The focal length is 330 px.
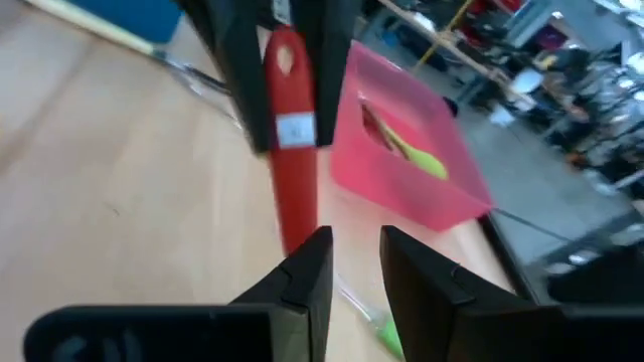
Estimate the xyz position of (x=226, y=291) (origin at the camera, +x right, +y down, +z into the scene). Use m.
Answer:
(-0.061, 0.068, 0.205)

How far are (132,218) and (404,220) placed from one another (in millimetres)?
270

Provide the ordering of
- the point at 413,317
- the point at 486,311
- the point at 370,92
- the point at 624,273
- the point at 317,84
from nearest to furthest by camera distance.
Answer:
the point at 486,311, the point at 413,317, the point at 317,84, the point at 370,92, the point at 624,273

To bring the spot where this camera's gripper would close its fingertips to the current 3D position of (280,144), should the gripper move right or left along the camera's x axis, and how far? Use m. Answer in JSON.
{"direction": "left", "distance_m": 0.025}

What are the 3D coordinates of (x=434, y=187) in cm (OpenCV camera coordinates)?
(11.6, 0.5, 34.2)

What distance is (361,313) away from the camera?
9.96 inches

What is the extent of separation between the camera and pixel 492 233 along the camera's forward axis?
0.449 m

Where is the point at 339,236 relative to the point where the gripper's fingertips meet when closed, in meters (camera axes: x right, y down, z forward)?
(0.004, 0.030, 0.185)

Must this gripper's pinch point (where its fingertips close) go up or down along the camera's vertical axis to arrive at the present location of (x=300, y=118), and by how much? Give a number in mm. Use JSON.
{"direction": "up", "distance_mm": 40}

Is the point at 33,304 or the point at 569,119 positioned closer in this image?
the point at 33,304

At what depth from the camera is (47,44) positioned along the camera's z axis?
0.248 m

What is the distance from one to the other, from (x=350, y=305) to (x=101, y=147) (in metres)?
0.212

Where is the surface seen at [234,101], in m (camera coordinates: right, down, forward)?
(-0.029, -0.027, 0.108)

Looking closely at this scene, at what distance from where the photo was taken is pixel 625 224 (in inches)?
79.82

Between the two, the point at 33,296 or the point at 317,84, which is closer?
the point at 317,84

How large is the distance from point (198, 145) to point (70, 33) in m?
0.141

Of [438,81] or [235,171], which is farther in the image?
[438,81]

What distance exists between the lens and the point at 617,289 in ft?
5.653

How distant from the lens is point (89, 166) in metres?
0.206

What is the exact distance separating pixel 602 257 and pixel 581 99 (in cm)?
331.6

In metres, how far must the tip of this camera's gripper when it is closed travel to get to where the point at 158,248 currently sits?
0.144

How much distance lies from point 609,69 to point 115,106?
5421 millimetres

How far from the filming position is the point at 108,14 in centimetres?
29.7

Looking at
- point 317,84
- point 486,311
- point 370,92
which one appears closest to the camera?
point 486,311

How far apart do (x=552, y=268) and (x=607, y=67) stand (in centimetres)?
329.4

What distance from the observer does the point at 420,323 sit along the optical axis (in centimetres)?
7.3

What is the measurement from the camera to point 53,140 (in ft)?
0.670
